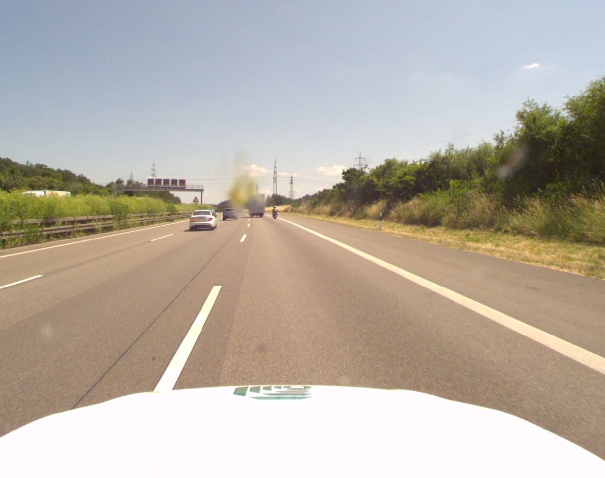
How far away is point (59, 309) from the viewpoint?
7337mm

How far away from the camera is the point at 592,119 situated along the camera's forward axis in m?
19.6

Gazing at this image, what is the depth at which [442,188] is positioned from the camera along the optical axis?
3623 centimetres

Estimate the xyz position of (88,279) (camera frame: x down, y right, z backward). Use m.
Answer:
(0.89, -4.82, -10.48)

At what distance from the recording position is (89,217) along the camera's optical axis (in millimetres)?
27757

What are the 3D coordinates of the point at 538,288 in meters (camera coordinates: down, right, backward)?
(0.83, 4.11, -8.94)

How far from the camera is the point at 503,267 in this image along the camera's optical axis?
469 inches

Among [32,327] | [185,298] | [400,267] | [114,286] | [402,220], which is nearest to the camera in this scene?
[32,327]

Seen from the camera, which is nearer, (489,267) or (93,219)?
(489,267)

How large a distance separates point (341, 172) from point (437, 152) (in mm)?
26403

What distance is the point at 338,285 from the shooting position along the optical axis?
9285mm

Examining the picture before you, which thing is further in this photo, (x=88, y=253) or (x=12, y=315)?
(x=88, y=253)

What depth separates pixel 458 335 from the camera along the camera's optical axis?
5.76 metres

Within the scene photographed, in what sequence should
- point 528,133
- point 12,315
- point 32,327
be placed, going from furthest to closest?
point 528,133, point 12,315, point 32,327

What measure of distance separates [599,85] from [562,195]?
13.6 feet

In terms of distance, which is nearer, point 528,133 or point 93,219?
point 528,133

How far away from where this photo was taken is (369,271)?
11262 millimetres

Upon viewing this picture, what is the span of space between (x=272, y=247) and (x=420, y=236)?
8080 mm

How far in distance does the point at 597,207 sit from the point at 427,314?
11.6 m

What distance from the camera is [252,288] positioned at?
8.98 metres

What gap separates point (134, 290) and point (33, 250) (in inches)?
513

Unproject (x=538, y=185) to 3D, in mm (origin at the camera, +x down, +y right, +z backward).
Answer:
(-2472, 10703, -22852)

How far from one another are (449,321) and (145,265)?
882 cm
